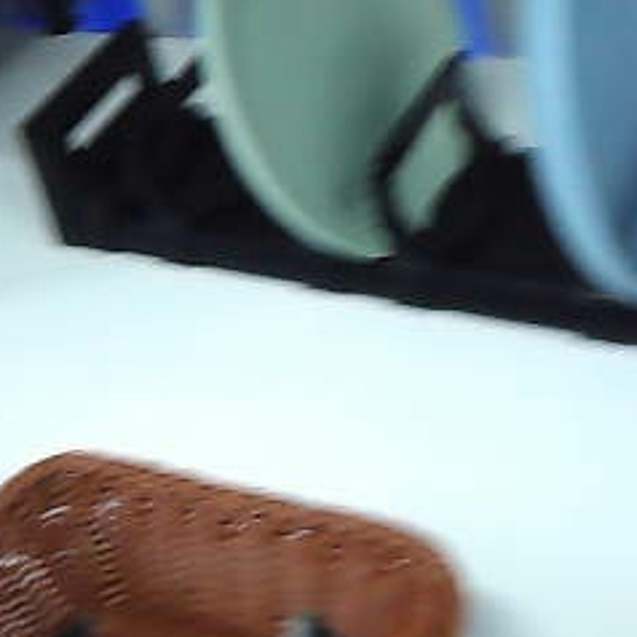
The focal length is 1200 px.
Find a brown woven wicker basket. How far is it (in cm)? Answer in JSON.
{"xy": [188, 574], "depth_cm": 47.8}
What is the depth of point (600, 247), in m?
0.492
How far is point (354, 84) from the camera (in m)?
0.624
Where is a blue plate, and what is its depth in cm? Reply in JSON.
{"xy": [635, 20], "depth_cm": 54.8}
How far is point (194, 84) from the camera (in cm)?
67.9
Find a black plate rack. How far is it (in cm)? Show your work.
Location: (135, 172)
Edges: (439, 309), (456, 58)
Size in pixels = sqrt((456 - 439)^2 + (309 - 58)^2) = 252 px
Physical size: about 13.1 cm
Distance from the camera = focal length * physical size / size in pixels = 1200 * 13.1 / 252 = 62.4 cm
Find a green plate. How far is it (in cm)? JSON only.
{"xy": [325, 4], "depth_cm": 61.0}
